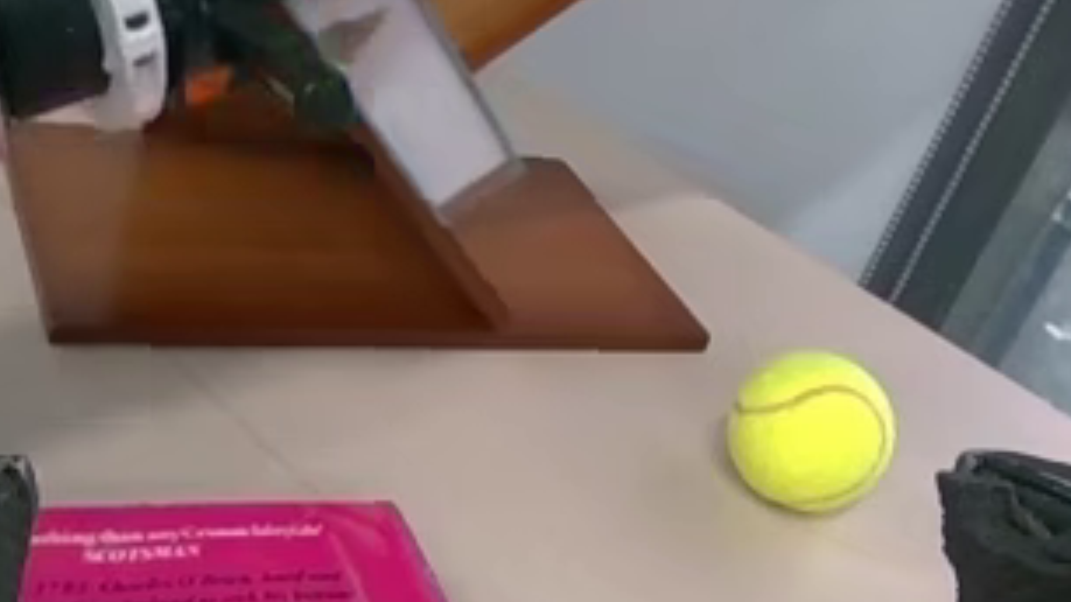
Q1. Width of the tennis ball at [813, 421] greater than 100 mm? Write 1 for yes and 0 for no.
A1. 0

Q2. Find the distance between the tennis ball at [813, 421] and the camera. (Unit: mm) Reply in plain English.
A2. 494 mm.

